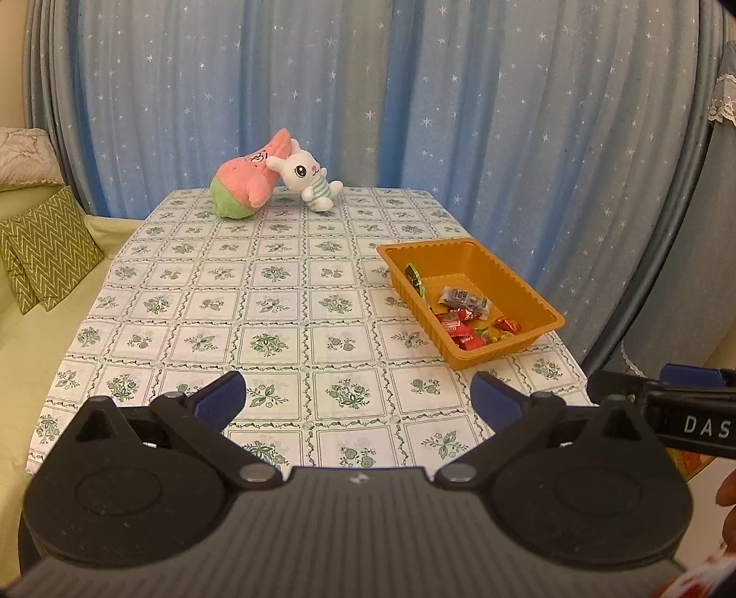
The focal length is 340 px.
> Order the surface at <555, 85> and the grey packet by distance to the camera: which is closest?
the grey packet
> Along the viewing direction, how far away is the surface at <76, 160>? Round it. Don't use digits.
thirty-nine inches
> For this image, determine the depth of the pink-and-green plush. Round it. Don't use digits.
twenty-seven inches
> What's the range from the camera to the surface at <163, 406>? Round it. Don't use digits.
three inches
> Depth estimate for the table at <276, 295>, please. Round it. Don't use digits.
twenty-one inches
